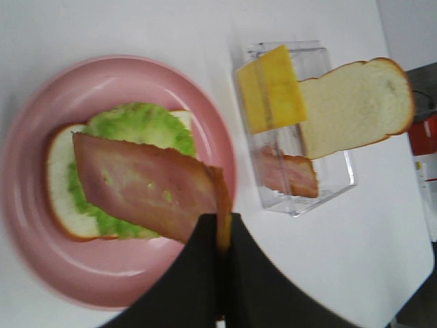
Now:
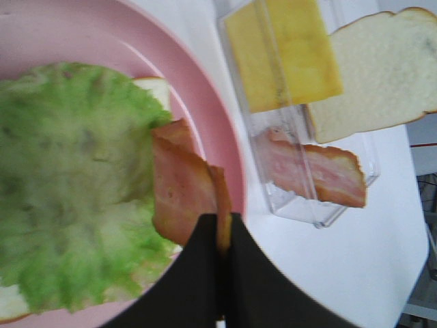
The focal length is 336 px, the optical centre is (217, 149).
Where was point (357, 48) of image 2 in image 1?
[336, 88]
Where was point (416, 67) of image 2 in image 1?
[379, 102]
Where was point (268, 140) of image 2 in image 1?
[262, 153]
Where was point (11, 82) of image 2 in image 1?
[106, 113]
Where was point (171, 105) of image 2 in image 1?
[191, 126]
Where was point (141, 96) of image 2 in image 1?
[173, 121]
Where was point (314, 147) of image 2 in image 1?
[288, 157]
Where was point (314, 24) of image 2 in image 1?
[286, 76]
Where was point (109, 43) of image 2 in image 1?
[157, 89]
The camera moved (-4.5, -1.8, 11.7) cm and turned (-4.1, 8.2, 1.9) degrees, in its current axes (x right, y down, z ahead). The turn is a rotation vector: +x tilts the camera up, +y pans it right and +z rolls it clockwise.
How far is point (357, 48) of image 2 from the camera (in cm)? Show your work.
Same point in image 1: (336, 88)
Lens distortion: small
Corrected for the turn = (336, 88) rotated by (4.1, -8.2, -1.9) degrees = (283, 63)
Disparity in x = 283 - 357 = -74 px
Pixels from centre = 283 - 217 = 66 px
Depth = (focal length * move right - pixels from centre * move ahead) / disparity = (336 * (-4.5) - 66 * 11.7) / (-74) = (-1512 - 772.2) / (-74) = -2284.2 / (-74) = 30.9 cm
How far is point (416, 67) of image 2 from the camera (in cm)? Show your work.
Same point in image 1: (379, 102)
Lens distortion: small
Corrected for the turn = (379, 102) rotated by (4.1, -8.2, -1.9) degrees = (323, 76)
Disparity in x = 323 - 416 = -93 px
Pixels from centre = 323 - 217 = 106 px
Depth = (focal length * move right - pixels from centre * move ahead) / disparity = (336 * (-4.5) - 106 * 11.7) / (-93) = (-1512 - 1240.2) / (-93) = -2752.2 / (-93) = 29.6 cm
